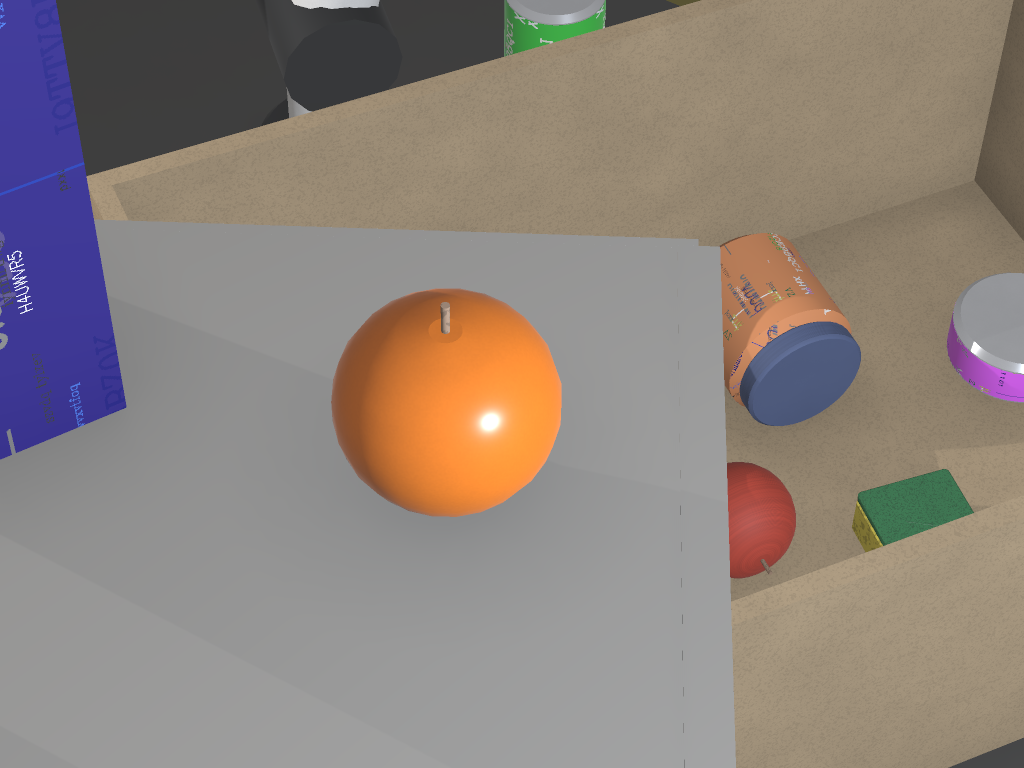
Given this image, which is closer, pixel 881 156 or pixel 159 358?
pixel 159 358

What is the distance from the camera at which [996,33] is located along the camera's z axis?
1488 millimetres

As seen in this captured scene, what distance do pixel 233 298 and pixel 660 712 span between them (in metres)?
0.198

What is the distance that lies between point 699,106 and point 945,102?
0.191m

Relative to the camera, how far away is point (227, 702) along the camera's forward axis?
2.097 ft

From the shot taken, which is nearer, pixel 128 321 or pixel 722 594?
pixel 722 594

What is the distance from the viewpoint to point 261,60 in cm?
166.5

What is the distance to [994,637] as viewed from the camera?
1202 mm

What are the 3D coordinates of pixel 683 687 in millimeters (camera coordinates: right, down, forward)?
(47, 82, 643)

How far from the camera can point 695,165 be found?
4.781 feet

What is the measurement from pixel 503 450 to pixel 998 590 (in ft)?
1.909

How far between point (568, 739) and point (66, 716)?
0.443 feet

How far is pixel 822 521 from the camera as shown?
1.397 meters

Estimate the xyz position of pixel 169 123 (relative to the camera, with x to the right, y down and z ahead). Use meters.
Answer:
(-0.235, -0.178, 1.622)

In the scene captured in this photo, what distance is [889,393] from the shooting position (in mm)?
1464

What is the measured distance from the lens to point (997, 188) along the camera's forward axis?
156.3cm

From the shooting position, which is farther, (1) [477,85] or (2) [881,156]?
(2) [881,156]
